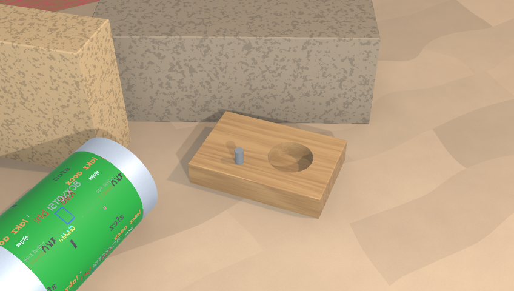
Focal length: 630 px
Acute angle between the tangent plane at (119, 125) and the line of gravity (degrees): 0 deg
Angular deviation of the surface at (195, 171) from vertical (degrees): 0 deg
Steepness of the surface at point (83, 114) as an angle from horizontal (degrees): 90 deg
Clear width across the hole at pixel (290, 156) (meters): 0.032 m
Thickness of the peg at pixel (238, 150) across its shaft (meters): 0.006 m
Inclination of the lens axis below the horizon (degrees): 41 deg
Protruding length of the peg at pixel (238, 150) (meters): 0.011 m
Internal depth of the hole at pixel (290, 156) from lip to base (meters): 0.011 m
